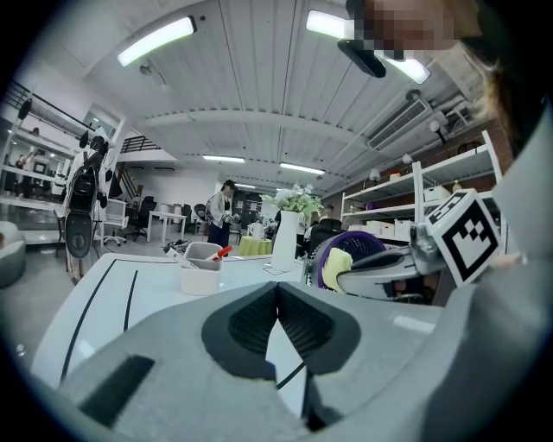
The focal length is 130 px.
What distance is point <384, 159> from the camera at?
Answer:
244 cm.
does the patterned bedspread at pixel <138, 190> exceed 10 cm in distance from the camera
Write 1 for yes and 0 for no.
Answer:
Not in frame.
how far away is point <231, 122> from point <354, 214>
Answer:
322 cm.
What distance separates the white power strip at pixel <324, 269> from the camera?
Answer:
No white power strip visible.
